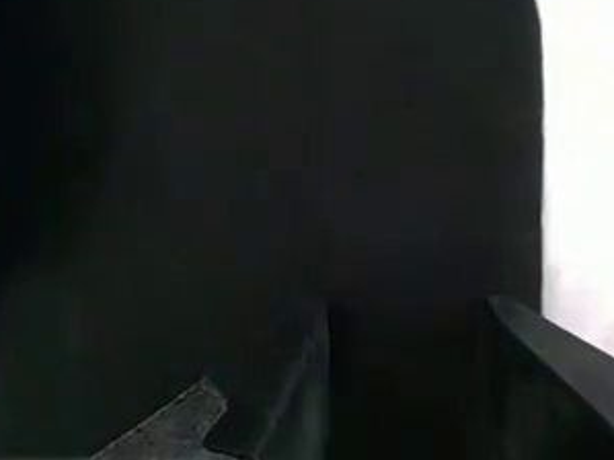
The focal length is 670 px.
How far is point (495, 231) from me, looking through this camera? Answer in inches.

About 4.7 inches

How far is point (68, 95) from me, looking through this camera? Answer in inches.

About 5.2 inches

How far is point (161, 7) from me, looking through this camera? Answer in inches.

About 5.2 inches

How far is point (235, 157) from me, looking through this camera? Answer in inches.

About 5.0 inches

